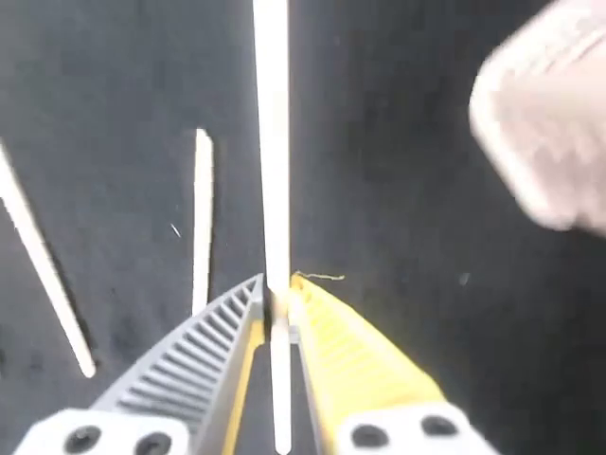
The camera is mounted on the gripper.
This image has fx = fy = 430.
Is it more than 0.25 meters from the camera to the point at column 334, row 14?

No

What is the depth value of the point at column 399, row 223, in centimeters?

18.8 centimeters

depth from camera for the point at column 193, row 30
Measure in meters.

0.176 meters

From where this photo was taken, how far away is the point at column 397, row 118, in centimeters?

17.9 centimeters

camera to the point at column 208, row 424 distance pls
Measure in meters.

0.079 meters

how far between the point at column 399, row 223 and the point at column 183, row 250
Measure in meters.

0.098 meters

